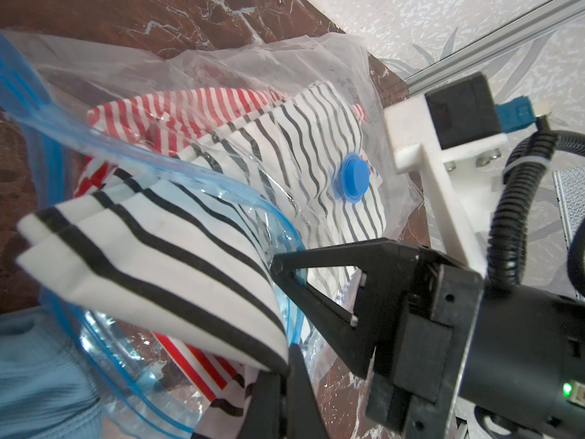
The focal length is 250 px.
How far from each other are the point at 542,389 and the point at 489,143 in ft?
0.315

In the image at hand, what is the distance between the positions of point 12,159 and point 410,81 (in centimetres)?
69.4

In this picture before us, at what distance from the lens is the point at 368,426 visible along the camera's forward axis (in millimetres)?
315

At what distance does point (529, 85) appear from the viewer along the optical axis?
48.2 centimetres

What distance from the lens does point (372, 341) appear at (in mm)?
127

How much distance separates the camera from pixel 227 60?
9.00 inches

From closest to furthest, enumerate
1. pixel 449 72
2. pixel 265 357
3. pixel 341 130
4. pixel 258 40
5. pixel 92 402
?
pixel 265 357 → pixel 92 402 → pixel 258 40 → pixel 341 130 → pixel 449 72

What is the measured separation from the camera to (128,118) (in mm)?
141

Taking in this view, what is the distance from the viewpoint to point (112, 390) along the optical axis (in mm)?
142

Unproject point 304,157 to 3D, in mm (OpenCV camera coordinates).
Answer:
(11, -59, 248)

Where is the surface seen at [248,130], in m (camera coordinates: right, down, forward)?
(-0.037, -0.070, 0.205)

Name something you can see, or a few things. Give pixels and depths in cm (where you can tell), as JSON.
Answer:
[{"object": "red-and-white striped cloth", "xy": [191, 110]}, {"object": "vacuum bag", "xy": [145, 72]}, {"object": "round blue valve cap", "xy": [353, 182], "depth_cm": 29.0}]

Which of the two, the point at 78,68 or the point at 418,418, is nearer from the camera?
the point at 418,418

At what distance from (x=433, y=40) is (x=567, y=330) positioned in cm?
56.9

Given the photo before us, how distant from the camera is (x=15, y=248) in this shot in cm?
12.2

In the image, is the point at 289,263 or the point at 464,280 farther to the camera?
the point at 289,263

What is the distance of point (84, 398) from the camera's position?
0.390ft

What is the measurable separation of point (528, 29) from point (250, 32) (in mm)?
538
